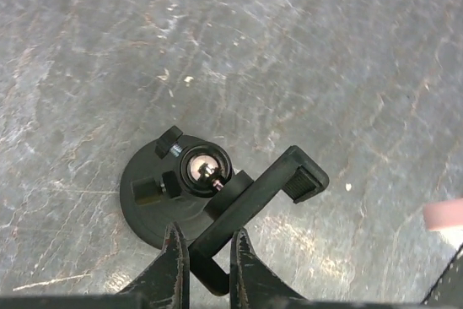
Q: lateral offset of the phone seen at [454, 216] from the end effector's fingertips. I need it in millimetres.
right 99
